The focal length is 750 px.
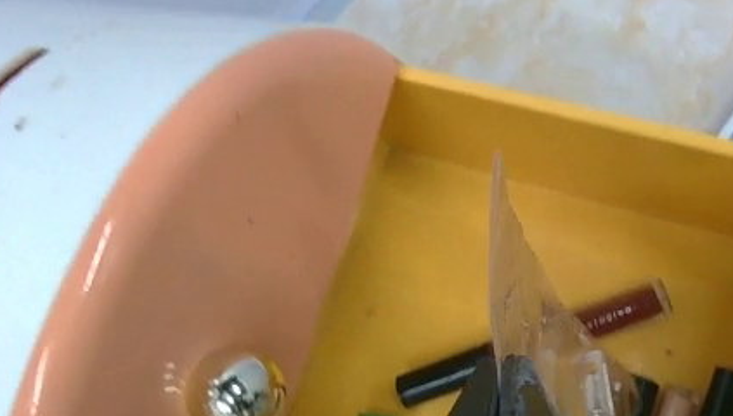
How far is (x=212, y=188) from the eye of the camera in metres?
0.18

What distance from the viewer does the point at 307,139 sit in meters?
0.21

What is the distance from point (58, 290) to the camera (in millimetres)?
163

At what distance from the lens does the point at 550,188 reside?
28.2cm

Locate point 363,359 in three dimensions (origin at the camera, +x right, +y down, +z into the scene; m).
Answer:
(-0.001, 0.060, 0.296)

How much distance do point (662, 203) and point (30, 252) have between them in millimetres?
186

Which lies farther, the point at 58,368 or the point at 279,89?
the point at 279,89

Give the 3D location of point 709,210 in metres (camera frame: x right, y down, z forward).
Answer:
(0.113, 0.000, 0.233)

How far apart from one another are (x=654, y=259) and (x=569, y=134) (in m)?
0.07

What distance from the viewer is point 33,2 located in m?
0.24

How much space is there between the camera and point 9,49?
0.21m

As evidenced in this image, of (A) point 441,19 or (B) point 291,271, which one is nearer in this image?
(B) point 291,271

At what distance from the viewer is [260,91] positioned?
19.1cm

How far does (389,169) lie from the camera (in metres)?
0.32

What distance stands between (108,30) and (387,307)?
142 mm

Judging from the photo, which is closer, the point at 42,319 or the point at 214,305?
the point at 42,319

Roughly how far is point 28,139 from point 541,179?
0.549 feet

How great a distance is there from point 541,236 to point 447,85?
7.8 centimetres

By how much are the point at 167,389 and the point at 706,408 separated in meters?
0.16

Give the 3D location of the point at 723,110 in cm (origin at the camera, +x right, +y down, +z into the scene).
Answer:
(18.1, -5.1, 36.2)

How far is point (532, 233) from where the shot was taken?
28.3 centimetres

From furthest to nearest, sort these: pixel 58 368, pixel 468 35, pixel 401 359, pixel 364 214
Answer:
pixel 468 35, pixel 364 214, pixel 401 359, pixel 58 368

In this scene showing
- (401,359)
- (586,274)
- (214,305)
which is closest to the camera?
(214,305)
